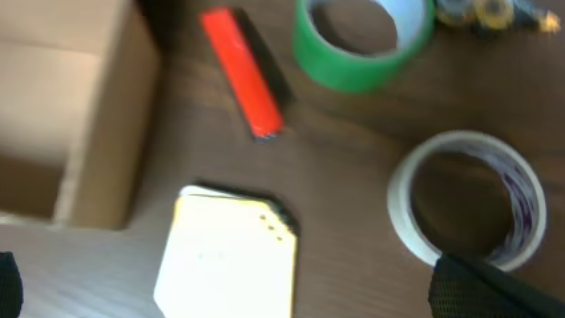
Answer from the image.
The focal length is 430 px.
Say the depth of the surface at (x=455, y=147). Answer in cm.
=> about 31 centimetres
How far apart are the surface at (x=113, y=316) and the surface at (x=15, y=132) in real space, point to point? Answer in cm.
=> about 15 centimetres
please estimate depth for the surface at (x=537, y=221)
Answer in cm.
=> about 29 centimetres
Where along the depth axis is the surface at (x=467, y=228), counting from the camera? Answer in cm.
=> about 31 centimetres
